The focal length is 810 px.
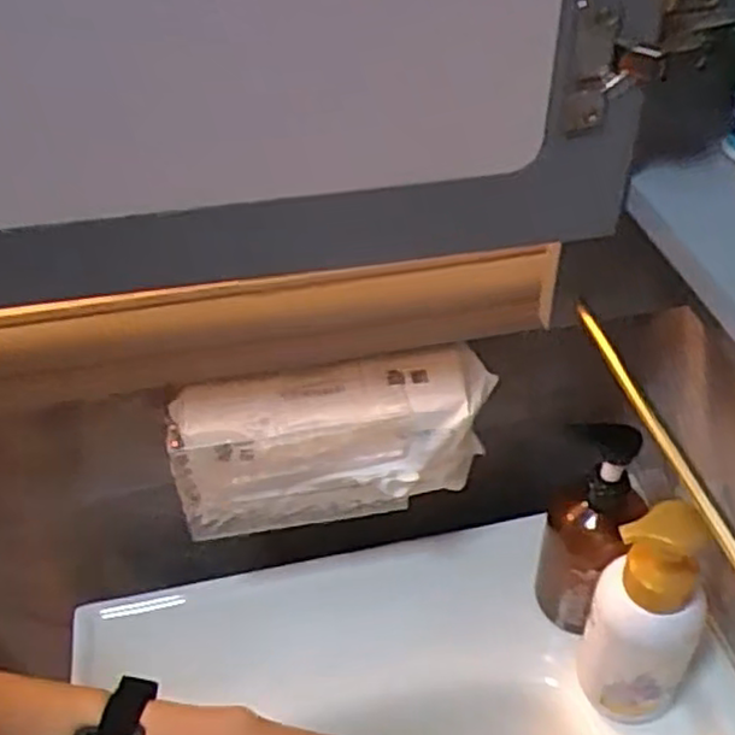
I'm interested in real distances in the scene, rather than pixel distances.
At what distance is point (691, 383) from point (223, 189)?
0.370 m

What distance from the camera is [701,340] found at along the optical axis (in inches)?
22.35

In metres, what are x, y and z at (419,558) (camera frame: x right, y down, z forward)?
(0.048, 0.173, 0.738)

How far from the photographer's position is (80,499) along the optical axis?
717 millimetres

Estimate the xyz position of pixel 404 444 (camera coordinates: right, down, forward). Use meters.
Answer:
(0.027, 0.056, 0.592)

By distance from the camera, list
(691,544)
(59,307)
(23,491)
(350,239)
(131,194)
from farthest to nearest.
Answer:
(23,491), (59,307), (691,544), (350,239), (131,194)

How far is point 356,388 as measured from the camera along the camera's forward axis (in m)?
0.596

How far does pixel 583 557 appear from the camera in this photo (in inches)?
23.62

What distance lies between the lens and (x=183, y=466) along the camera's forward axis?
1.868 ft

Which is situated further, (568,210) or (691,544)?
(691,544)

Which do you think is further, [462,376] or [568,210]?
[462,376]

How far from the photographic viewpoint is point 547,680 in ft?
2.116

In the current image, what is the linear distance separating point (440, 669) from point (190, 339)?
0.338 m

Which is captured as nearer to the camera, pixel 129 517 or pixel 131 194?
pixel 131 194

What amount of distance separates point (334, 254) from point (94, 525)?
0.426 m

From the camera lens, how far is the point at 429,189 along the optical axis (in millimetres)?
426

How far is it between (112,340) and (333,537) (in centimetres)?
32.3

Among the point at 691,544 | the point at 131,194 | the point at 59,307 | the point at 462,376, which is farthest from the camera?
the point at 462,376

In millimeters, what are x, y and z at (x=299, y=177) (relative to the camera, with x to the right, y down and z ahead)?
(-33, -93, 398)

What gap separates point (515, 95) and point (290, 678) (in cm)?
50.8

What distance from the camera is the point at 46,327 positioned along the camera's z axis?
0.552m

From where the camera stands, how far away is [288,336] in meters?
0.584

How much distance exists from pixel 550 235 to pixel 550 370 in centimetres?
28.7
